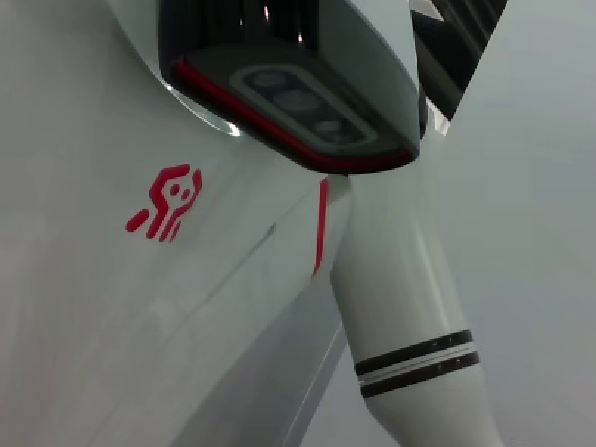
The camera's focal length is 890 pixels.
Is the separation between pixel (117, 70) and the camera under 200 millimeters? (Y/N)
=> N
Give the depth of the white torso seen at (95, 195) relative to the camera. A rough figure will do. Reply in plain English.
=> About 280 millimeters.
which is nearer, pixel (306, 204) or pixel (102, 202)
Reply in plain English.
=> Should be pixel (102, 202).
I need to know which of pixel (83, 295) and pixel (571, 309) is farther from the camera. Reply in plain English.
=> Pixel (571, 309) lies farther out.
